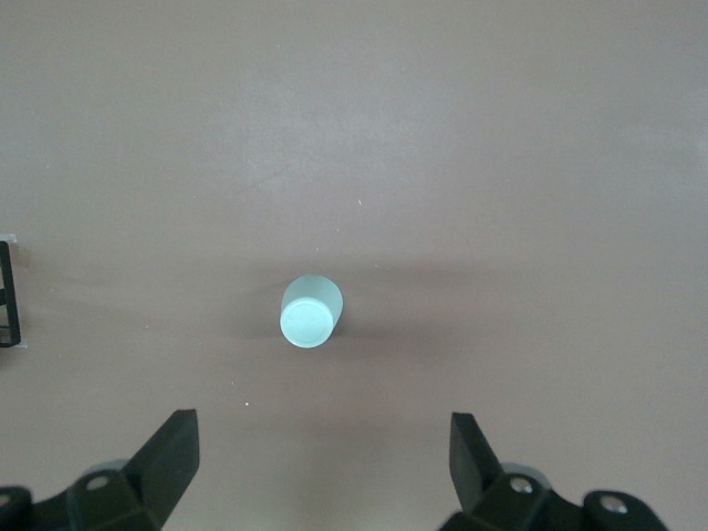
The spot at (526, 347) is 0 mm above the work surface.
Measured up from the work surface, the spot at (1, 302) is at 19 mm.
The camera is 521 mm above the work surface.
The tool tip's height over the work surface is 371 mm.
